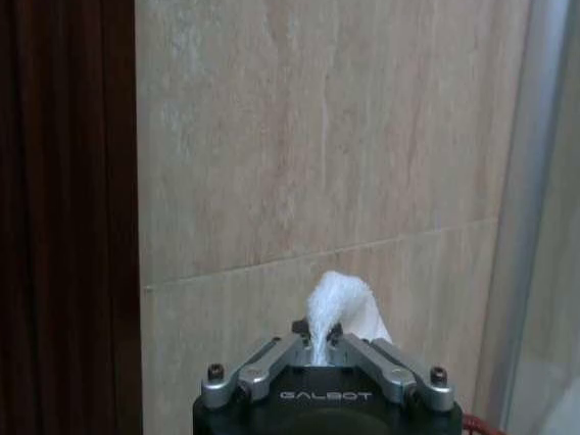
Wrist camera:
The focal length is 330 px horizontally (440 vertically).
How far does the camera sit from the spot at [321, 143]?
The spot at [321, 143] has a depth from the camera of 22.3 cm.
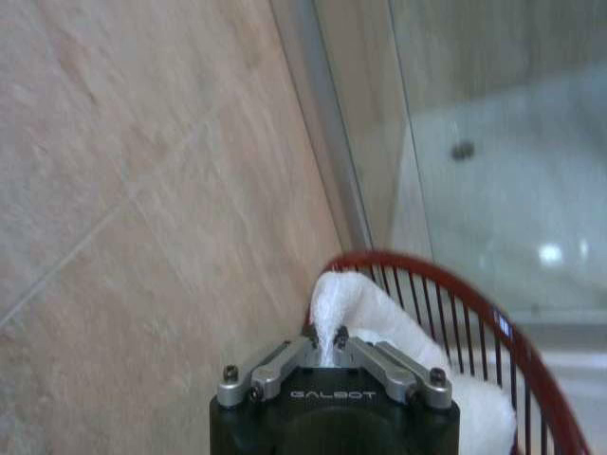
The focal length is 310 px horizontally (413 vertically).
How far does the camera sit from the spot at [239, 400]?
The spot at [239, 400] has a depth from the camera of 12.0 cm.
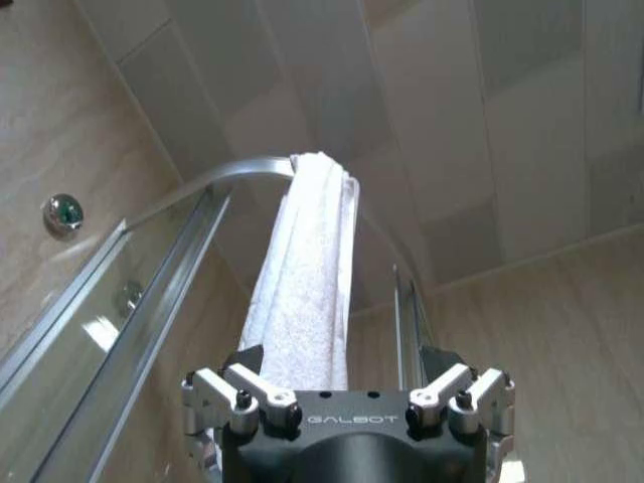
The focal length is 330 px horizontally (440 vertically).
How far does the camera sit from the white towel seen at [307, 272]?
The white towel seen at [307, 272] has a depth from the camera of 51.9 cm.
